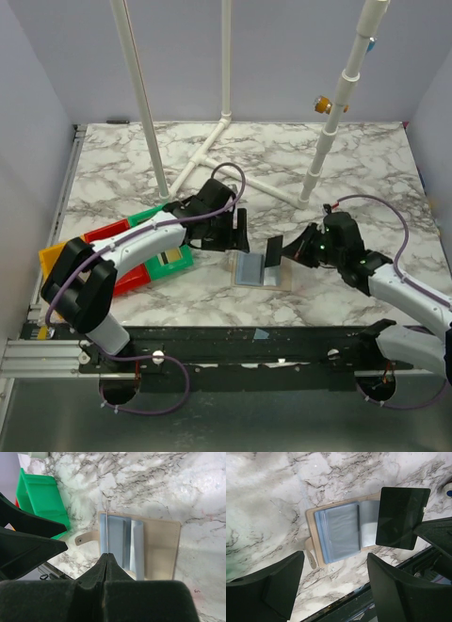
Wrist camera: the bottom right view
Q1. What depth would a depth sensor at the camera report for the dark rectangle near (402, 517)?
A1. ~178 mm

Q2. Tell me the distance from the viewpoint to the spot at (245, 577).
A2. ~80 mm

Q3. How much distance separates the camera from the spot at (288, 528)?
A3. ~194 mm

Q4. What distance separates the spot at (231, 577) from the camera?
A4. ~187 mm

Q5. Which of the spot at (257, 593) and the spot at (315, 527) is at the front, depth-wise?
A5. the spot at (257, 593)

Q6. Estimate, in the real 3D scene, the distance from the dark rectangle near (402, 517) to the spot at (315, 527).
A6. ~122 mm

Q7. Say the depth of the spot at (257, 552).
A7. ~189 mm

